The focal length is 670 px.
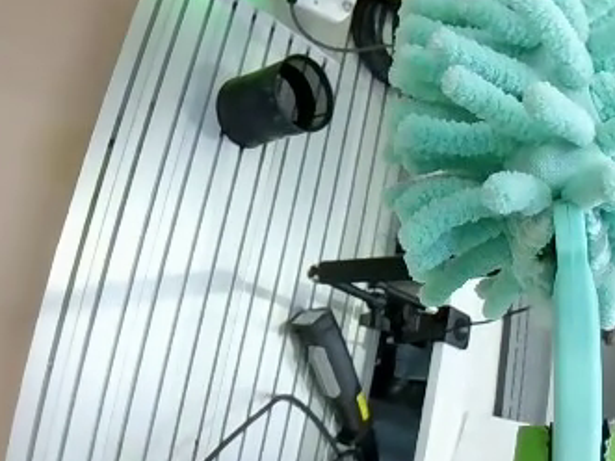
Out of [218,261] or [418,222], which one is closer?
[418,222]

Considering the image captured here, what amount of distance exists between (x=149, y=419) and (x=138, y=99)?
0.842 feet

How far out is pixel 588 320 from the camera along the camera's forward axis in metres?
0.132

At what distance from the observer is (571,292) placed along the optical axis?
136 mm

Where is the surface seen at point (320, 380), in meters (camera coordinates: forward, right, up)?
(0.633, 0.013, -0.143)

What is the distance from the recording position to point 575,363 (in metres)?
0.128

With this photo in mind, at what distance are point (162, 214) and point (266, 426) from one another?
0.701ft

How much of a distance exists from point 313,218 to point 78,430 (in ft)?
1.012

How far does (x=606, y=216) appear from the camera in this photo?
0.153 metres

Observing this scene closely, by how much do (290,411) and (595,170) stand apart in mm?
514

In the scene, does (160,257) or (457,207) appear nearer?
(457,207)

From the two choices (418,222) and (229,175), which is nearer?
(418,222)

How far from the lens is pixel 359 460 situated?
64.2 cm

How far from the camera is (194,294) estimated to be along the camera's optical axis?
0.545 metres

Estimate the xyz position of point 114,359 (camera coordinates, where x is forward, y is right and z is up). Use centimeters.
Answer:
(49.1, -14.8, -9.7)

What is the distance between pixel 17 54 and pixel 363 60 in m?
0.397

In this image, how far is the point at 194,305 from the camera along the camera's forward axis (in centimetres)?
54.3

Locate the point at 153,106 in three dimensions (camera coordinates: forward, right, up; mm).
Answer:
(536, -125, 103)

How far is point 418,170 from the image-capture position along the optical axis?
16.4 cm

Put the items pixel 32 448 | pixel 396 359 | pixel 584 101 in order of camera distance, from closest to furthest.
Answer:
pixel 584 101
pixel 32 448
pixel 396 359

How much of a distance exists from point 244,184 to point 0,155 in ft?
0.741

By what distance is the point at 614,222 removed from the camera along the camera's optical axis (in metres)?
0.152

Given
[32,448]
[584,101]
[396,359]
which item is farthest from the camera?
[396,359]
